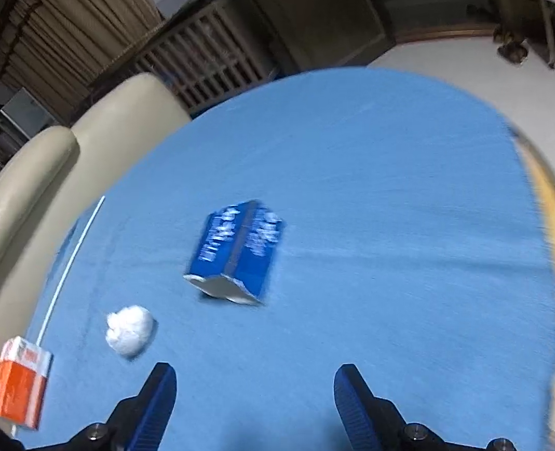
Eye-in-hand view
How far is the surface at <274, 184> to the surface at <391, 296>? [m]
0.202m
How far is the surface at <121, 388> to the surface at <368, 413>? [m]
0.295m
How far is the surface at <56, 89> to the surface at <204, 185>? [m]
4.002m
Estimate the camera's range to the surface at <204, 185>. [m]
0.456m
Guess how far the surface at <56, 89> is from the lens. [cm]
301.5cm
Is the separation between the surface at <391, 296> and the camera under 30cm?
Yes
